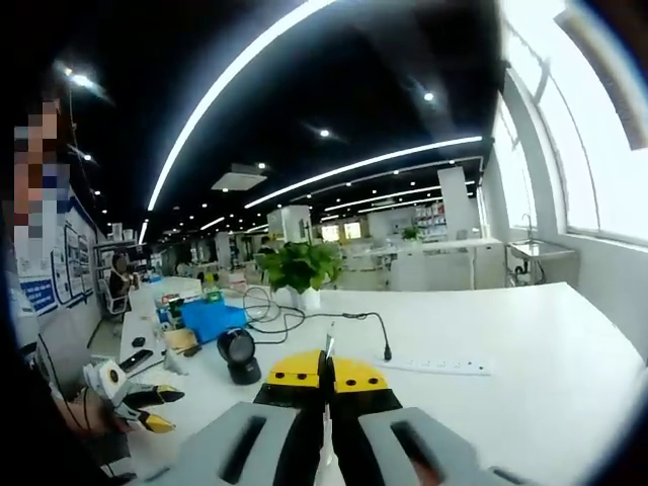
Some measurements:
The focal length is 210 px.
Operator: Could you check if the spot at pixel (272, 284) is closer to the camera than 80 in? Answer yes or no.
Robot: Yes.
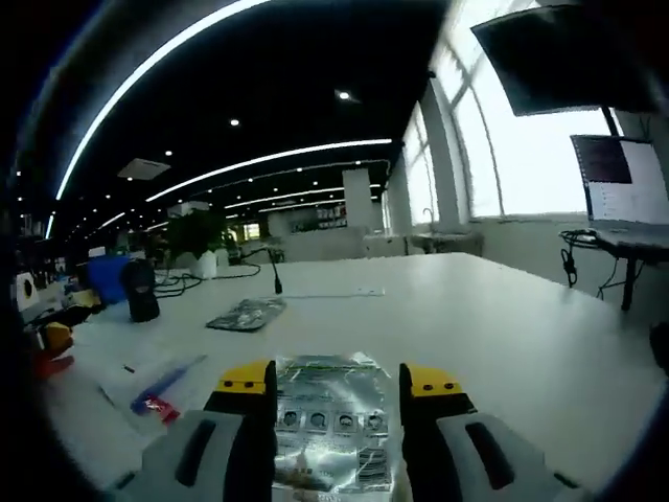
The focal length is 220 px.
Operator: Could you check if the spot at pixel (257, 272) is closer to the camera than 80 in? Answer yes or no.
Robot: Yes.
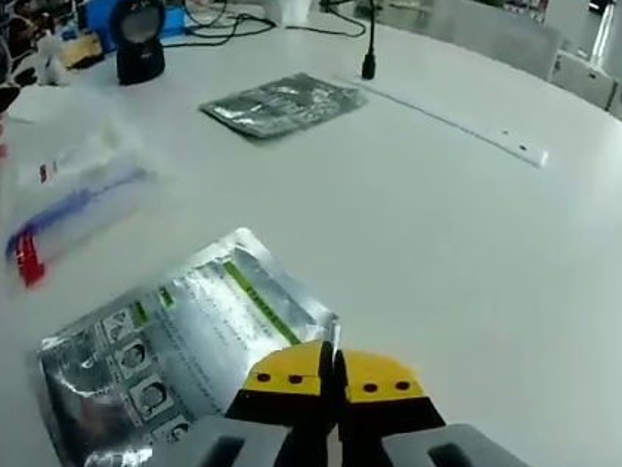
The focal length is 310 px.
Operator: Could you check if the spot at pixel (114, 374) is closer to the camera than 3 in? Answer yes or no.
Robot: No.
